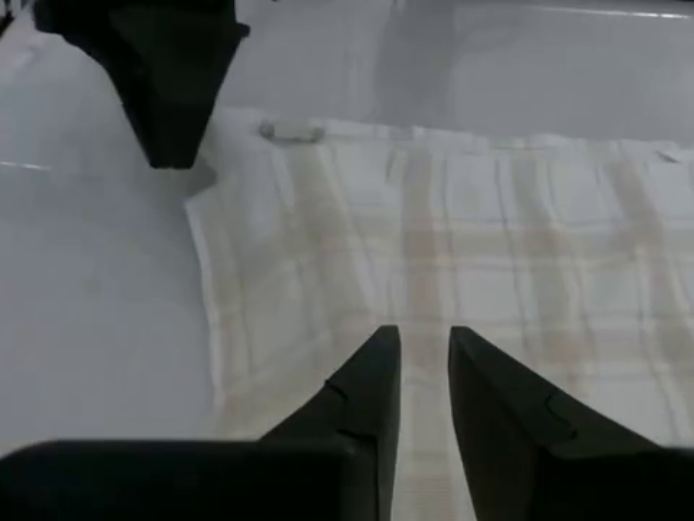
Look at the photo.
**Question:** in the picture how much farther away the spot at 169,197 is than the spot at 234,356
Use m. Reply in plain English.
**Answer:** The range offset of the spot at 169,197 beyond the spot at 234,356 is 0.054 metres.

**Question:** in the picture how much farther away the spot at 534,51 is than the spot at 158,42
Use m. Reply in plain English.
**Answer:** The range offset of the spot at 534,51 beyond the spot at 158,42 is 0.168 metres.

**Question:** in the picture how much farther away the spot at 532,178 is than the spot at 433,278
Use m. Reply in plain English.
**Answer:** The range offset of the spot at 532,178 beyond the spot at 433,278 is 0.042 metres.

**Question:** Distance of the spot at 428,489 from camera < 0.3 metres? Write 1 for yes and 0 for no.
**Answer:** 1

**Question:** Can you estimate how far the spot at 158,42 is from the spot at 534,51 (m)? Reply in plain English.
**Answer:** The spot at 534,51 and the spot at 158,42 sit about 0.312 metres from each other.

